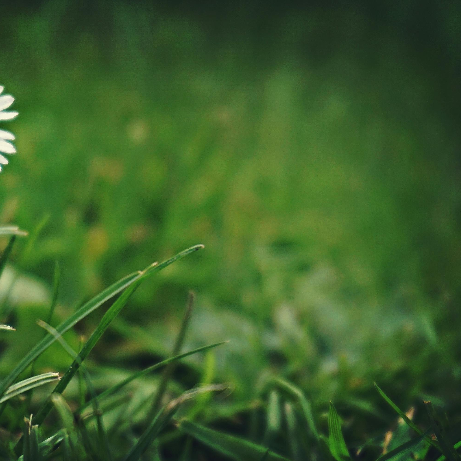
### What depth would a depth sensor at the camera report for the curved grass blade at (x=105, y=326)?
Close to 8.2 centimetres.

